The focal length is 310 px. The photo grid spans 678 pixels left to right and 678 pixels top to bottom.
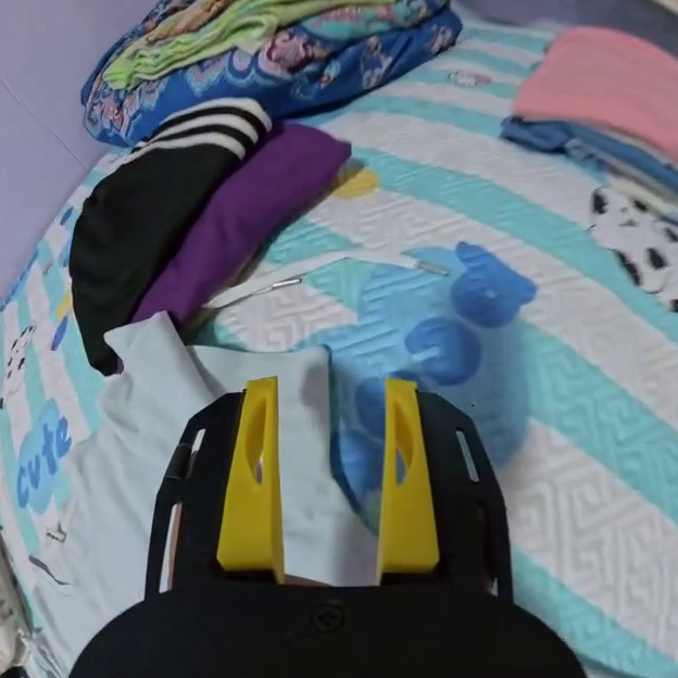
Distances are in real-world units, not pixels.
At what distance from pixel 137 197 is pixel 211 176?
0.533 feet

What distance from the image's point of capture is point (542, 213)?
29.1cm

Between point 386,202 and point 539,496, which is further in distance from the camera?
point 386,202

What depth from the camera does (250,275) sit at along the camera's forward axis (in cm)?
34.7

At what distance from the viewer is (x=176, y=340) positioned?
10.17 inches

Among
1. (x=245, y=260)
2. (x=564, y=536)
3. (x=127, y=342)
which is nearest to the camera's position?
(x=564, y=536)

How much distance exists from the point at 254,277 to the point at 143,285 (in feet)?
0.440

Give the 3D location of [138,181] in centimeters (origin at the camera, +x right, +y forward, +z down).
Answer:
(-31.0, 38.9, -25.7)

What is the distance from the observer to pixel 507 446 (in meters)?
0.212

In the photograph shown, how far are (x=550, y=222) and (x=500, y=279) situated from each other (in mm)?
111

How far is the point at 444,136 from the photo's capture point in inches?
14.92

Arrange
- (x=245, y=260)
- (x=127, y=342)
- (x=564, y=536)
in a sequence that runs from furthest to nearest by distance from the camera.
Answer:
(x=245, y=260)
(x=127, y=342)
(x=564, y=536)

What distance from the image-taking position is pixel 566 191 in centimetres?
29.5

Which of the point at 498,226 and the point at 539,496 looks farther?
the point at 498,226

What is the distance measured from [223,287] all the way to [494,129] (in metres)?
0.439

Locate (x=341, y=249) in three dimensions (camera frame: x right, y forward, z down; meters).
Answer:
(0.003, 0.338, -0.101)

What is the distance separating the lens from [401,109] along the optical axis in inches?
17.05

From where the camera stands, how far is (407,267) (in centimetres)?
30.5

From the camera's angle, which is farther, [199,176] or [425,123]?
[425,123]

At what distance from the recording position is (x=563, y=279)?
25.7cm

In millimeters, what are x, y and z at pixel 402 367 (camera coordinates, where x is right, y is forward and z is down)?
(56, 265, 25)

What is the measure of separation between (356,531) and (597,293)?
0.322 m

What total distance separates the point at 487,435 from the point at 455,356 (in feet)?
0.236
